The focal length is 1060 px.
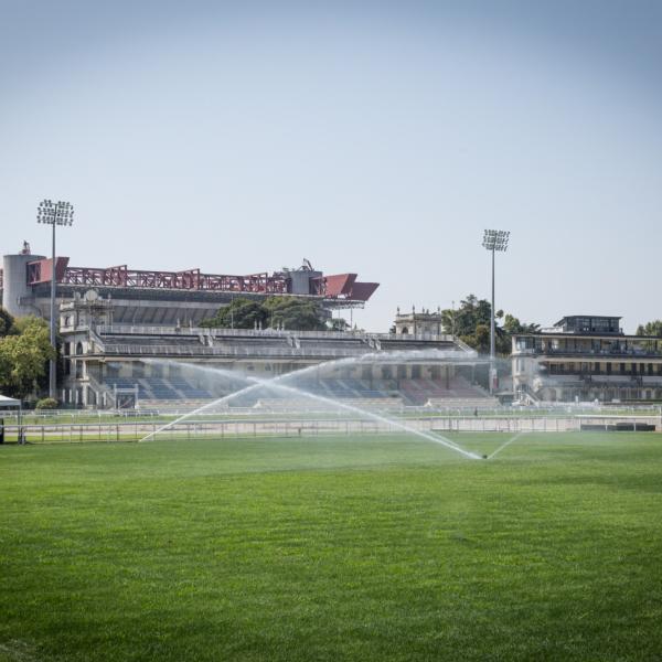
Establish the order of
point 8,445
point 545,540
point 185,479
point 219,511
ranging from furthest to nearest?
point 8,445 → point 185,479 → point 219,511 → point 545,540

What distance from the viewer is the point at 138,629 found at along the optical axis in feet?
39.9

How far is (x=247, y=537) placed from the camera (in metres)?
17.5

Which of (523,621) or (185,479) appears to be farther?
(185,479)

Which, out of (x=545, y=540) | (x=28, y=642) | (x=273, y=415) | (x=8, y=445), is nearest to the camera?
(x=28, y=642)

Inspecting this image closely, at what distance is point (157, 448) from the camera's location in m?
43.2

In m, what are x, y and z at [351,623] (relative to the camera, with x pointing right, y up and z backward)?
(0.24, -3.38, -12.29)

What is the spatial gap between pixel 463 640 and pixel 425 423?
2206 inches

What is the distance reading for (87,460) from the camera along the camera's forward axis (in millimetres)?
35438

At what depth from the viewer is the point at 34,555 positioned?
16.1 m

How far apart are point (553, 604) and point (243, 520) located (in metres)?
7.63

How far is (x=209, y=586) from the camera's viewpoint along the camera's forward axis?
14.1 meters

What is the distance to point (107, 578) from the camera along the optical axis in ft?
47.8

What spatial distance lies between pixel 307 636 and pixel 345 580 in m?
2.54

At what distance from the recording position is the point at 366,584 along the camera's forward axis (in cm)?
1412

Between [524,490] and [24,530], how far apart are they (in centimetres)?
1139

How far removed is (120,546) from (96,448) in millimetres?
27464

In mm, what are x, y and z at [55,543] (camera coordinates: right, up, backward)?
(-4417, -3408, -17078)

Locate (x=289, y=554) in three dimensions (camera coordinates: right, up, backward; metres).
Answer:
(-0.62, -3.37, -16.06)

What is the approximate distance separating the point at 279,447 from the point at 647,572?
96.6ft

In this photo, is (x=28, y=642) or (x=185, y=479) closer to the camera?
(x=28, y=642)

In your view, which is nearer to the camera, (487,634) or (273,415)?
(487,634)

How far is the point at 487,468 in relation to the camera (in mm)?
30688
